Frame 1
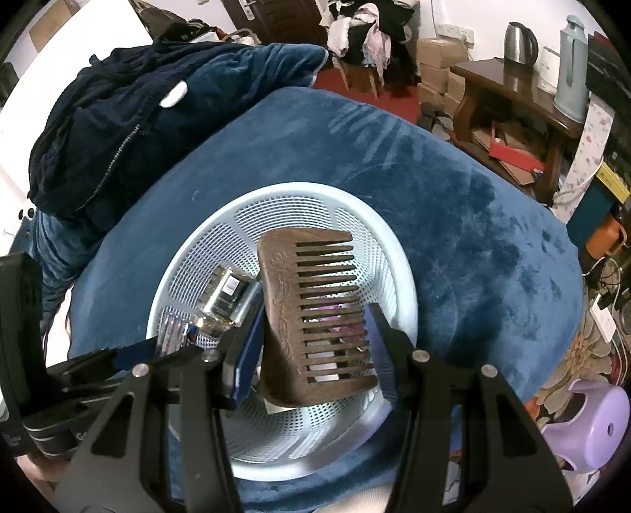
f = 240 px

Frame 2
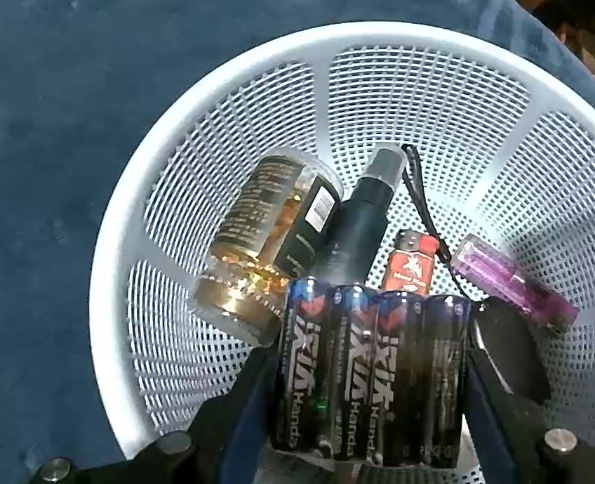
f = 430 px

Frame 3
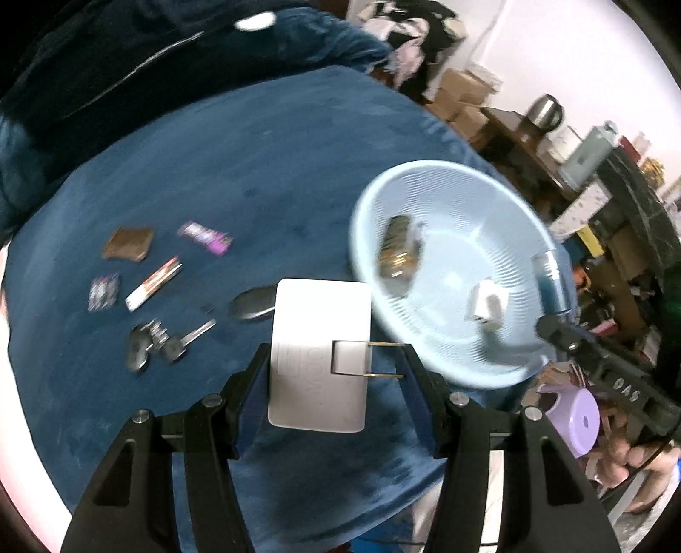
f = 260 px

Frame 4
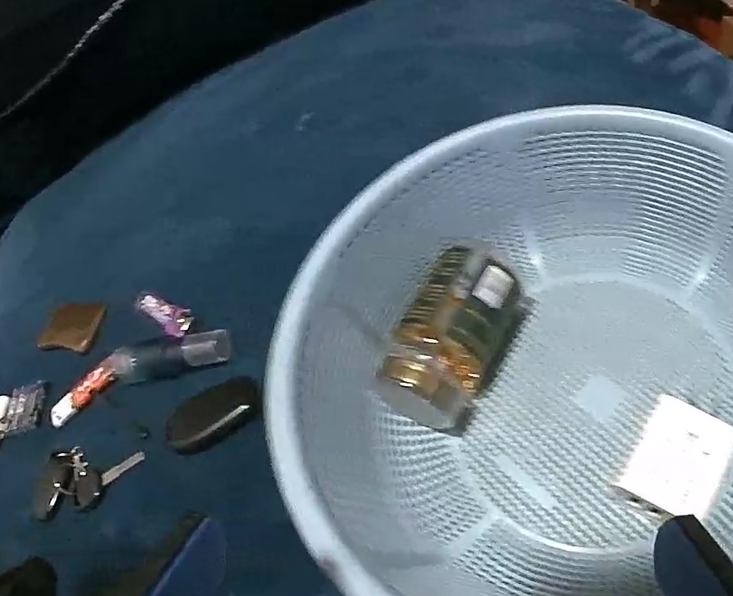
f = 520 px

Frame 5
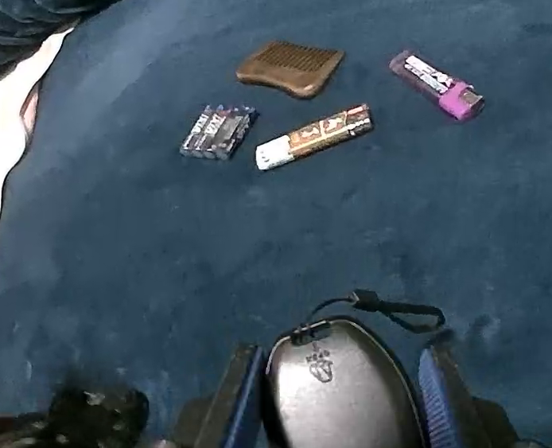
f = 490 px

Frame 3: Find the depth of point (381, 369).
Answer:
246 millimetres
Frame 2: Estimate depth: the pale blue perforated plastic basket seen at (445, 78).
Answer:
211 millimetres
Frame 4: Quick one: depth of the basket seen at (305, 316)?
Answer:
219 millimetres
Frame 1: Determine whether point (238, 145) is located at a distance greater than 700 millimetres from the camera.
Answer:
no
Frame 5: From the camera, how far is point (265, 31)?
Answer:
438 millimetres
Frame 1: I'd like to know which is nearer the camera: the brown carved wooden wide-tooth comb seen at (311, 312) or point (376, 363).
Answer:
point (376, 363)
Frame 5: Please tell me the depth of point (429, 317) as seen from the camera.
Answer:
220 millimetres
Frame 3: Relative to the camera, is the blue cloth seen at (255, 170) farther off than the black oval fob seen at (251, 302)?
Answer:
yes
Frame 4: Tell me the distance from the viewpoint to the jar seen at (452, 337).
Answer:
227 millimetres
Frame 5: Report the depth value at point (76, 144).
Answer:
497 millimetres
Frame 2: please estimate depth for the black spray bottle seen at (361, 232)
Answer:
207 millimetres
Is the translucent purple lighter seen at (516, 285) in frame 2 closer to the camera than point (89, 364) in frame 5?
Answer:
yes
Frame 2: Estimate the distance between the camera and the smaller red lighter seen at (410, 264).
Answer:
207 millimetres
